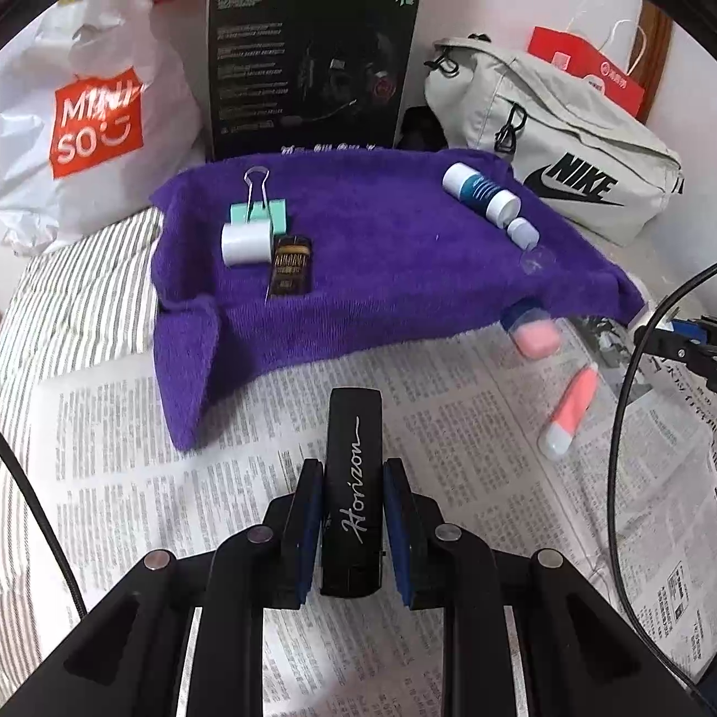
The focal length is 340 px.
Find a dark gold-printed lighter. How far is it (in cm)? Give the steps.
Pixel: (292, 265)
Edge pixels: (270, 266), (311, 268)
Apparent span = sqrt((311 - 270)^2 + (268 - 266)^2) = 41 px
Physical span: about 2.5 cm
Depth = focal length * physical span / apparent span = 340 * 2.5 / 41 = 20.7 cm
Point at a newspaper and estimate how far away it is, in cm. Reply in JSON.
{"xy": [192, 497], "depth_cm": 13.2}
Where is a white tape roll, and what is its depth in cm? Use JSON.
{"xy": [245, 244], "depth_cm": 19.0}
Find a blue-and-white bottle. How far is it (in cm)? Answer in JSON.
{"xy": [479, 193], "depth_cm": 26.0}
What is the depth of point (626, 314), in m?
0.218
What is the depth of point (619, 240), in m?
0.327
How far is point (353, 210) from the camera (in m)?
0.258
